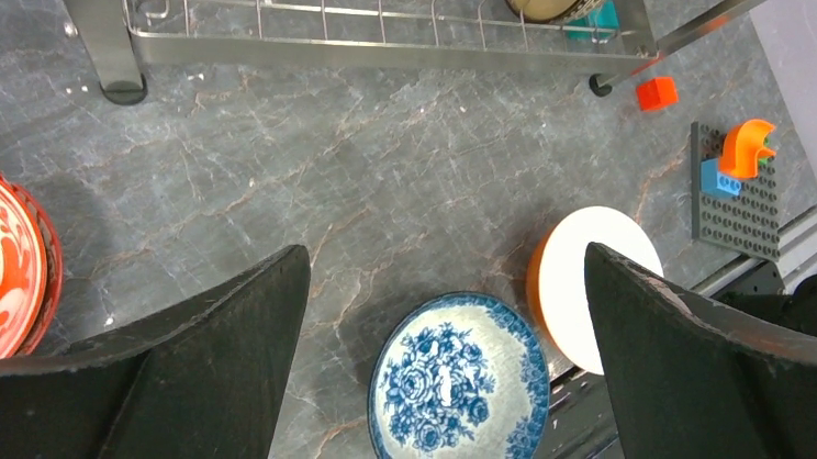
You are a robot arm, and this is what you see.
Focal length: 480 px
side offset the red-orange patterned bowl at (11, 250)	Left 19.5 centimetres
the orange block at (658, 96) lateral offset from jaws	Right 20.4 centimetres
tool tip to the orange block at (658, 96) along axis	28.3 centimetres
